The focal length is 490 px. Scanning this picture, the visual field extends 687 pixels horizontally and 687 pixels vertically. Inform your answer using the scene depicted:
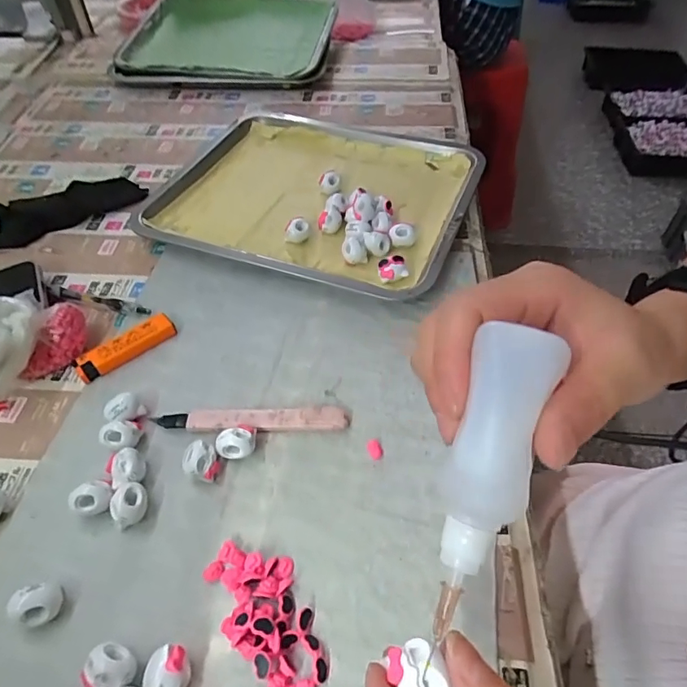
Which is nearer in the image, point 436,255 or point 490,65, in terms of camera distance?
point 436,255

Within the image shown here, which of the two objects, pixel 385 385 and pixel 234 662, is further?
pixel 385 385

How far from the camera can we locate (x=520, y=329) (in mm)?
152

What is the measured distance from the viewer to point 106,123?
67.5cm

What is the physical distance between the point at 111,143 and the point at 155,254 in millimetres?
253

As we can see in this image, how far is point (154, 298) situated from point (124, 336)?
6.1cm

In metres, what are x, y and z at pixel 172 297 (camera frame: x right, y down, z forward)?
(-0.156, -0.042, 0.452)

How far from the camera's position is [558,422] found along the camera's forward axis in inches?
5.71

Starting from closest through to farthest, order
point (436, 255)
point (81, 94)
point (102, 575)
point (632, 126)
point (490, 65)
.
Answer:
1. point (102, 575)
2. point (436, 255)
3. point (81, 94)
4. point (490, 65)
5. point (632, 126)

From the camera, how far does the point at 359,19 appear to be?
904 millimetres

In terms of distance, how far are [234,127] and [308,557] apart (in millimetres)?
530

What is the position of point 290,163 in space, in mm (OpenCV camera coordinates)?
(-65, -220, 601)

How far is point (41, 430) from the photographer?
14.28 inches

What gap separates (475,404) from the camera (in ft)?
0.501

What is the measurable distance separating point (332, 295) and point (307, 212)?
12.9cm

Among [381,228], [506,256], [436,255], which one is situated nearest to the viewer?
[436,255]

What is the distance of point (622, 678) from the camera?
29.0 cm

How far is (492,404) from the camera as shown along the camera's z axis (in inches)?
5.90

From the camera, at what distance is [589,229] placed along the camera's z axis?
1.811 metres

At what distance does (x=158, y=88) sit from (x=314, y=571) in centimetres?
71.8

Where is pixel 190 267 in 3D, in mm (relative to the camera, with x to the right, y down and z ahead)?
(-150, -74, 480)

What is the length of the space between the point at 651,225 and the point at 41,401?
2.049m
